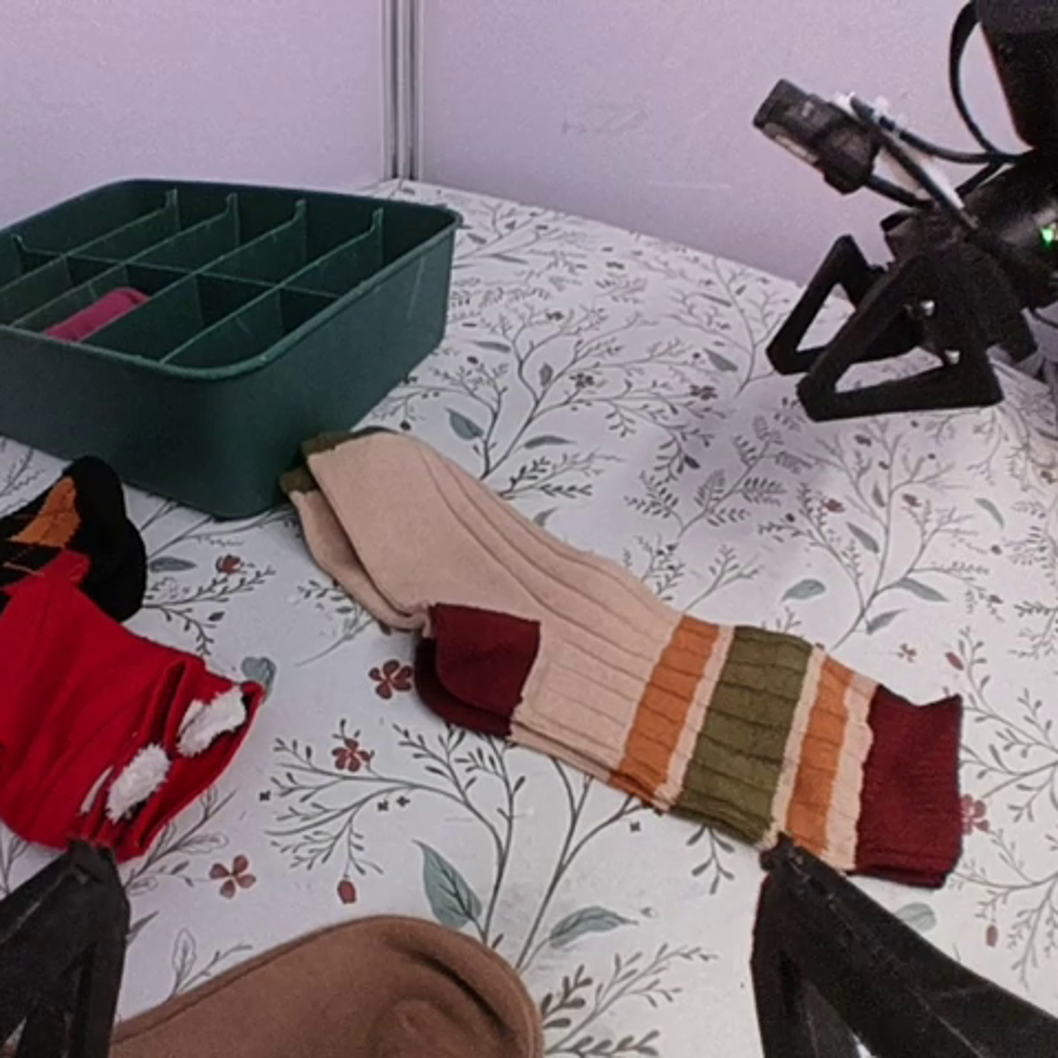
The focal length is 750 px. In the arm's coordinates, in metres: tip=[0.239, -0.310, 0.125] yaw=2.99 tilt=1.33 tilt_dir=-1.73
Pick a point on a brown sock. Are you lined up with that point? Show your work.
Brown sock: pixel (375, 986)
Going straight down, the gripper lands at: (427, 1042)
Gap right in the picture ≈ -0.015 m
Gap up in the picture ≈ 0.016 m
Picture right, in the arm's axes = (cos(yaw), sin(yaw)) = (cos(2.99), sin(2.99)) = (-0.989, 0.151)
Picture up, in the arm's axes = (-sin(yaw), cos(yaw)) = (-0.151, -0.989)
Move = gap right × picture right + gap up × picture up = -0.015 × (-0.989, 0.151) + 0.016 × (-0.151, -0.989) = (0.012, -0.018) m
New position = tip + move = (0.239, -0.310) + (0.012, -0.018) = (0.251, -0.328) m
Length of the move = √(0.012² + (-0.018)²) = 0.022 m
Lined up (within 0.02 m)? 0.022 ≥ 0.02, so no
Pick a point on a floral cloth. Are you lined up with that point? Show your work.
Floral cloth: pixel (600, 380)
Going straight down, the gripper lands at: (427, 1042)
Gap right in the picture ≈ 0.102 m
Gap up in the picture ≈ 0.354 m
Picture right, in the arm's axes = (cos(yaw), sin(yaw)) = (cos(2.99), sin(2.99)) = (-0.989, 0.151)
Picture up, in the arm's axes = (-sin(yaw), cos(yaw)) = (-0.151, -0.989)
Move = gap right × picture right + gap up × picture up = 0.102 × (-0.989, 0.151) + 0.354 × (-0.151, -0.989) = (-0.154, -0.335) m
New position = tip + move = (0.239, -0.310) + (-0.154, -0.335) = (0.085, -0.645) m
Length of the move = √((-0.154)² + (-0.335)²) = 0.369 m
Lined up (within 0.02 m)? 0.369 ≥ 0.02, so no
